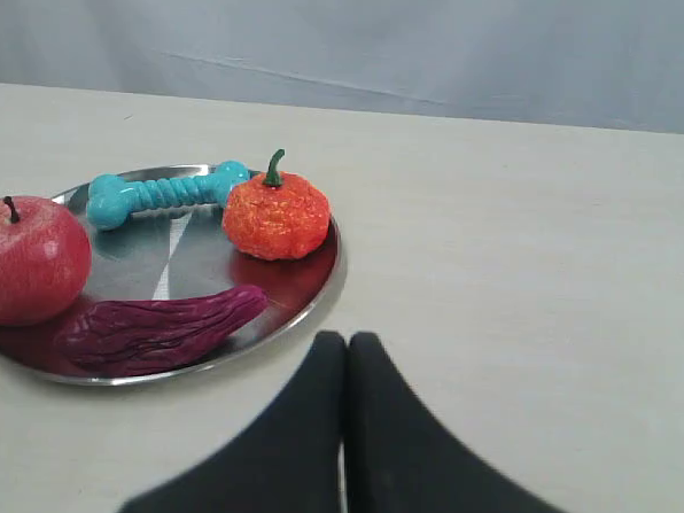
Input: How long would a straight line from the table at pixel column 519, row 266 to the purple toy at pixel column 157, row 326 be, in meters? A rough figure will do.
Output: 0.27 m
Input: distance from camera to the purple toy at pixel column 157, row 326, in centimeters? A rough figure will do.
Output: 35 cm
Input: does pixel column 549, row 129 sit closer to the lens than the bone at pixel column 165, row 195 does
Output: no
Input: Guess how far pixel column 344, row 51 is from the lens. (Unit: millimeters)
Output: 1042 mm
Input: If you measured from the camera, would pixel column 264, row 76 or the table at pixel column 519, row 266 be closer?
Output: the table at pixel column 519, row 266
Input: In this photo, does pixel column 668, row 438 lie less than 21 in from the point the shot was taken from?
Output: yes
